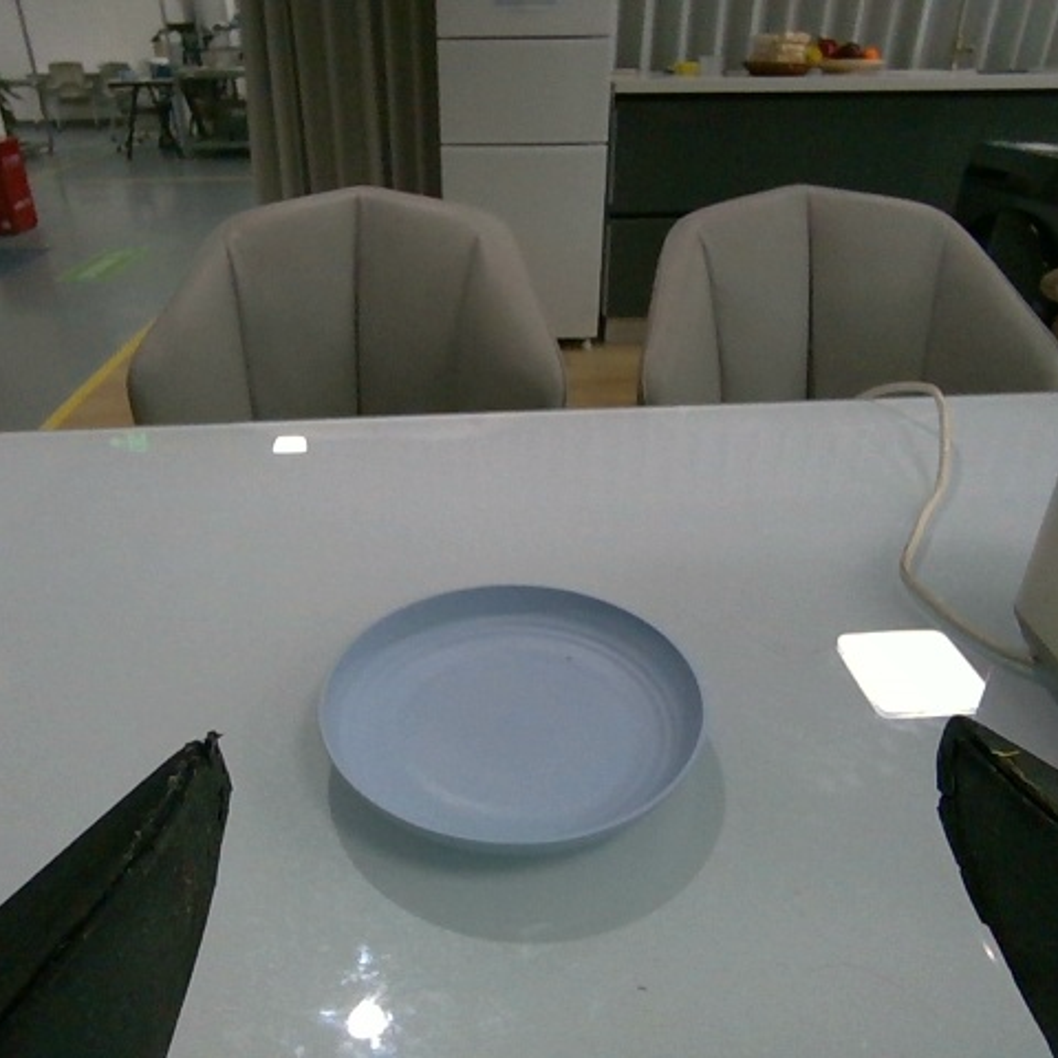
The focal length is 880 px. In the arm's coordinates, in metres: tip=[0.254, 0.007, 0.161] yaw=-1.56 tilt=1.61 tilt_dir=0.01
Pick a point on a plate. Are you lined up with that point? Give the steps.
Plate: at (514, 710)
Going straight down, the gripper lands: below the picture
Error right in the picture ≈ 0.020 m
Error up in the picture ≈ 0.299 m
Picture right, in the arm's axes = (cos(yaw), sin(yaw)) = (cos(-1.56), sin(-1.56)) = (0.011, -1.000)
Picture up, in the arm's axes = (-sin(yaw), cos(yaw)) = (1.000, 0.011)
Move = error right × picture right + error up × picture up = 0.020 × (0.011, -1.000) + 0.299 × (1.000, 0.011) = (0.299, -0.017) m
New position = tip + move = (0.254, 0.007) + (0.299, -0.017) = (0.553, -0.010) m
Length of the move = √(0.299² + (-0.017)²) = 0.299 m
Lined up (within 0.02 m)? 0.299 ≥ 0.02, so no
